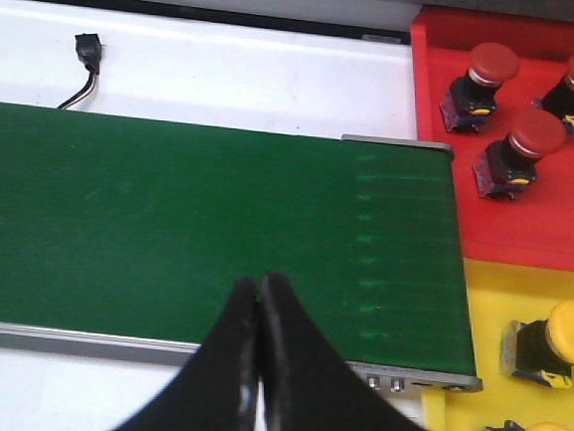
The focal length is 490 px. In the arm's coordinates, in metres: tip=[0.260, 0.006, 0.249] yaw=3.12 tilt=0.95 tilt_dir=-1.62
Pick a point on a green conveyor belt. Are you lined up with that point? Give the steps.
Green conveyor belt: at (90, 222)
Going straight down, the gripper lands at: (264, 420)
Gap right in the picture ≈ -0.105 m
Gap up in the picture ≈ 0.109 m
Picture right, in the arm's axes = (cos(yaw), sin(yaw)) = (cos(3.12), sin(3.12)) = (-1.000, 0.022)
Picture up, in the arm's axes = (-sin(yaw), cos(yaw)) = (-0.022, -1.000)
Move = gap right · picture right + gap up · picture up = -0.105 · (-1.000, 0.022) + 0.109 · (-0.022, -1.000) = (0.103, -0.111) m
Goal = tip + move = (0.260, 0.006) + (0.103, -0.111) = (0.363, -0.105) m
Distance to move = √(0.103² + (-0.111)²) = 0.151 m
Lined up (within 0.02 m)? 0.151 ≥ 0.02, so no
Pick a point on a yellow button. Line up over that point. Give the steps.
Yellow button: at (563, 325)
Going straight down, the gripper lands at: (264, 420)
Gap right in the picture ≈ 0.168 m
Gap up in the picture ≈ 0.045 m
Picture right, in the arm's axes = (cos(yaw), sin(yaw)) = (cos(3.12), sin(3.12)) = (-1.000, 0.022)
Picture up, in the arm's axes = (-sin(yaw), cos(yaw)) = (-0.022, -1.000)
Move = gap right · picture right + gap up · picture up = 0.168 · (-1.000, 0.022) + 0.045 · (-0.022, -1.000) = (-0.169, -0.041) m
Goal = tip + move = (0.260, 0.006) + (-0.169, -0.041) = (0.091, -0.035) m
Distance to move = √((-0.169)² + (-0.041)²) = 0.174 m
Already lined up (within 0.02 m)? 0.174 ≥ 0.02, so no
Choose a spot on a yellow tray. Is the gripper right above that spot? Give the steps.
Yellow tray: at (505, 292)
Going straight down, the gripper lands at: (264, 420)
Gap right in the picture ≈ 0.177 m
Gap up in the picture ≈ 0.091 m
Picture right, in the arm's axes = (cos(yaw), sin(yaw)) = (cos(3.12), sin(3.12)) = (-1.000, 0.022)
Picture up, in the arm's axes = (-sin(yaw), cos(yaw)) = (-0.022, -1.000)
Move = gap right · picture right + gap up · picture up = 0.177 · (-1.000, 0.022) + 0.091 · (-0.022, -1.000) = (-0.179, -0.087) m
Goal = tip + move = (0.260, 0.006) + (-0.179, -0.087) = (0.081, -0.081) m
Distance to move = √((-0.179)² + (-0.087)²) = 0.199 m
Lined up (within 0.02 m)? 0.199 ≥ 0.02, so no
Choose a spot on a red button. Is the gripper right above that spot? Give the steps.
Red button: at (492, 60)
Going straight down, the gripper lands at: (264, 420)
Gap right in the picture ≈ 0.177 m
Gap up in the picture ≈ 0.241 m
Picture right, in the arm's axes = (cos(yaw), sin(yaw)) = (cos(3.12), sin(3.12)) = (-1.000, 0.022)
Picture up, in the arm's axes = (-sin(yaw), cos(yaw)) = (-0.022, -1.000)
Move = gap right · picture right + gap up · picture up = 0.177 · (-1.000, 0.022) + 0.241 · (-0.022, -1.000) = (-0.182, -0.237) m
Goal = tip + move = (0.260, 0.006) + (-0.182, -0.237) = (0.078, -0.231) m
Distance to move = √((-0.182)² + (-0.237)²) = 0.299 m
Lined up (within 0.02 m)? 0.299 ≥ 0.02, so no
